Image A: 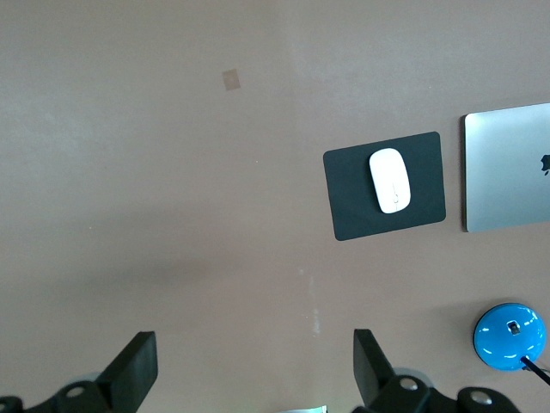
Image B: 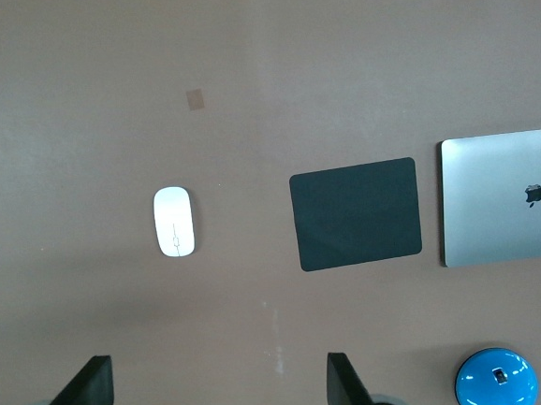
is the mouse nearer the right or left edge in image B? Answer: left
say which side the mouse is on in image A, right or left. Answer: right
